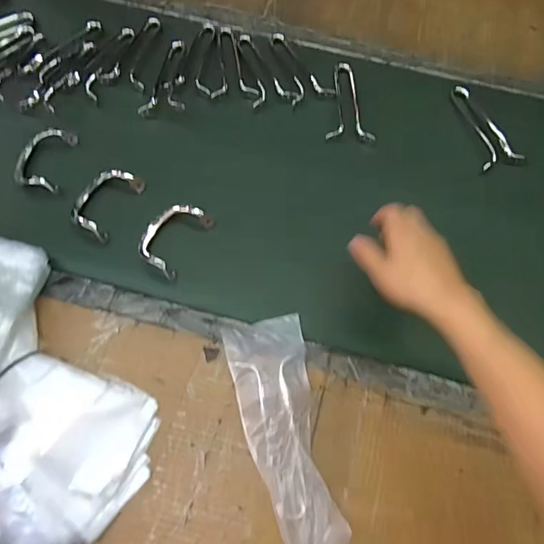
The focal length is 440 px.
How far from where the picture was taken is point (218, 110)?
2.172 ft

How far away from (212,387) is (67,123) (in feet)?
1.414

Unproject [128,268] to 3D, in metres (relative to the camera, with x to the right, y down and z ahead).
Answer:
(-0.187, -0.004, 0.580)

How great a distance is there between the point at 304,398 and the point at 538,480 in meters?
0.219

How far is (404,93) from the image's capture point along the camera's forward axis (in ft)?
2.267

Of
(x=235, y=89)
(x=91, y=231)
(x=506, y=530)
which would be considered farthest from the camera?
(x=235, y=89)

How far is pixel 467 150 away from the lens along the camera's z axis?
657mm

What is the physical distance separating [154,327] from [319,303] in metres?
0.293

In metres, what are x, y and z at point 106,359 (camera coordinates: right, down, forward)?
(-0.187, 0.099, 0.506)

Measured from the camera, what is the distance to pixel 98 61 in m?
0.692

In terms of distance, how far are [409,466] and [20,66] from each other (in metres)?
0.773

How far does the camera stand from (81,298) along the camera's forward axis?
1.753 feet

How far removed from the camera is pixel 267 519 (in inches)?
17.54

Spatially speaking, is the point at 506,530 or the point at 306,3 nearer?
the point at 506,530

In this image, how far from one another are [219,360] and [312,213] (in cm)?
31.5

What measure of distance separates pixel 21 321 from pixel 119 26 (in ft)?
1.713

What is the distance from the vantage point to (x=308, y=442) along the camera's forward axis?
47.1 centimetres

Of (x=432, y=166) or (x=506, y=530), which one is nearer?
(x=506, y=530)

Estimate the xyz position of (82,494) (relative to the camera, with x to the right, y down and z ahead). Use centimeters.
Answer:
(-17.9, 21.1, 42.8)

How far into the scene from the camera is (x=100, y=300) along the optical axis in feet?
1.760

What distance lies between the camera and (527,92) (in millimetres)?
711

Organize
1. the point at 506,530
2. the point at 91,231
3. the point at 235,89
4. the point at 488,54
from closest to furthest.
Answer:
the point at 506,530, the point at 91,231, the point at 235,89, the point at 488,54

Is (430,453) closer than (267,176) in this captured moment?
Yes
